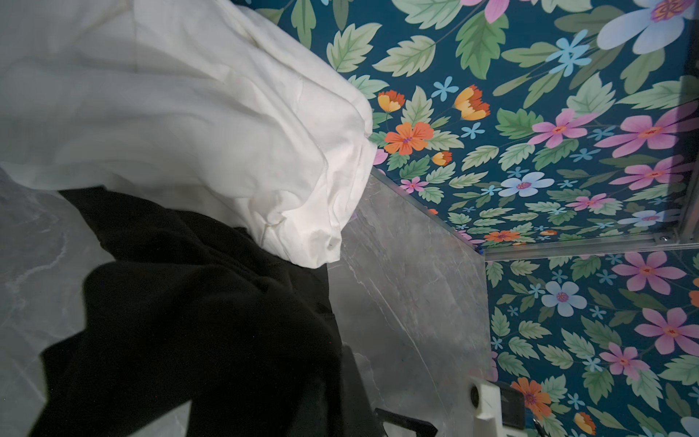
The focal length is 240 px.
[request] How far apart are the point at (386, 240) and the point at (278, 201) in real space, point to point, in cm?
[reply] 27.5 cm
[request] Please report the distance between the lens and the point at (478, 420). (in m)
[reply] 0.248 m
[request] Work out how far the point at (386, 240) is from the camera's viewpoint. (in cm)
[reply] 44.5 cm
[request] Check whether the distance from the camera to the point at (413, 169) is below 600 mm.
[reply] yes
